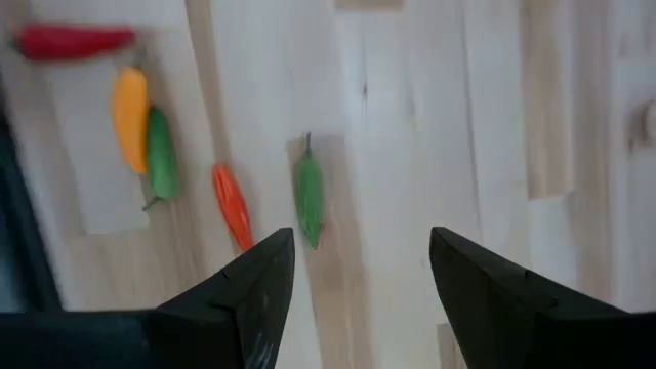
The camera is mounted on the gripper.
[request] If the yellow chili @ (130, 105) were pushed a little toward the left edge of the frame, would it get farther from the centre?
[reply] yes
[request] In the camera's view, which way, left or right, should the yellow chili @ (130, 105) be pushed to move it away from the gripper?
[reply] left
